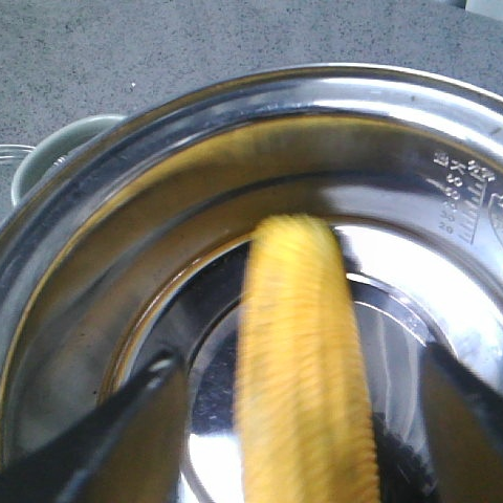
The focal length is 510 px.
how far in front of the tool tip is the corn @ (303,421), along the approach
1.6 in
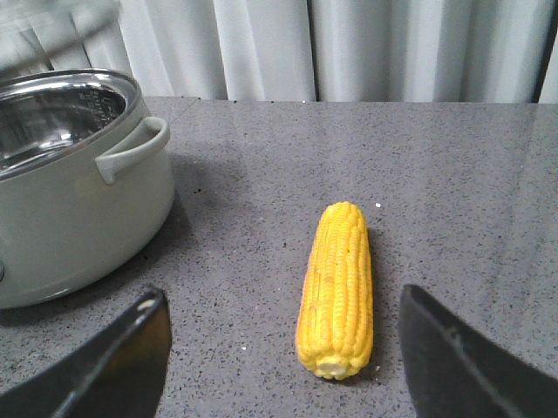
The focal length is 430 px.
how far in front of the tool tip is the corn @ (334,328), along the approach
5.0 in
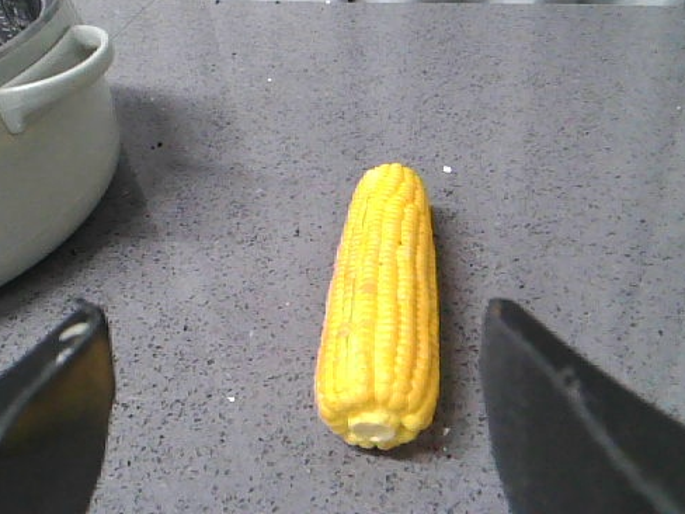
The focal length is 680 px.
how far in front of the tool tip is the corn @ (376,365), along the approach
5.0 in
